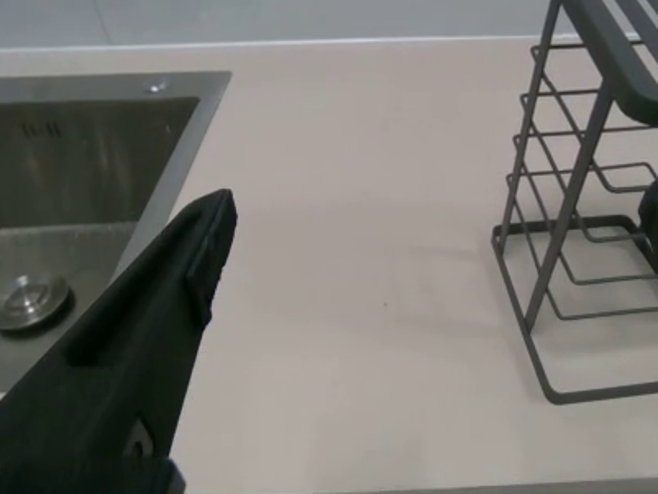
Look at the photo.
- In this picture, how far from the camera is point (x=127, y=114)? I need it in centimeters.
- The camera is 58.0 centimeters from point (x=127, y=114).
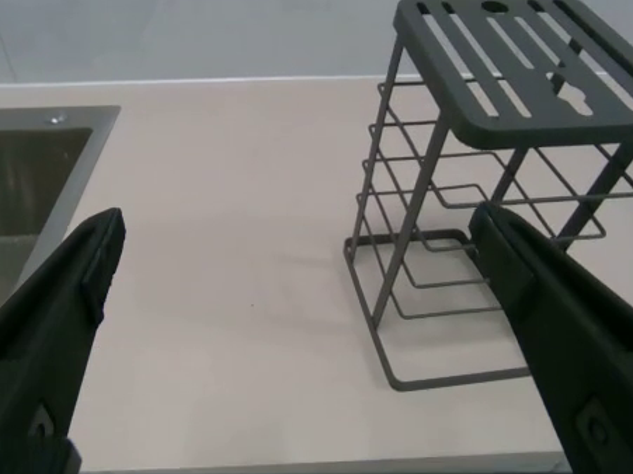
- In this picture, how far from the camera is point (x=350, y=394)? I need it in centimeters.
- The camera is 30.5 centimeters from point (x=350, y=394).
